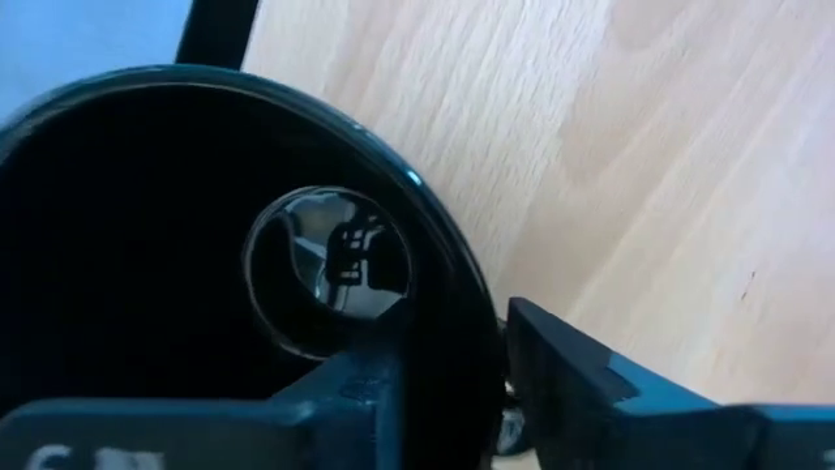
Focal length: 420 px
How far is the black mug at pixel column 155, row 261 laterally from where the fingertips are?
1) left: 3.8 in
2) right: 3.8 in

1) left: 3.8 in

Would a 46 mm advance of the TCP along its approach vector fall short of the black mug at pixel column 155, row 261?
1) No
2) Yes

1) No

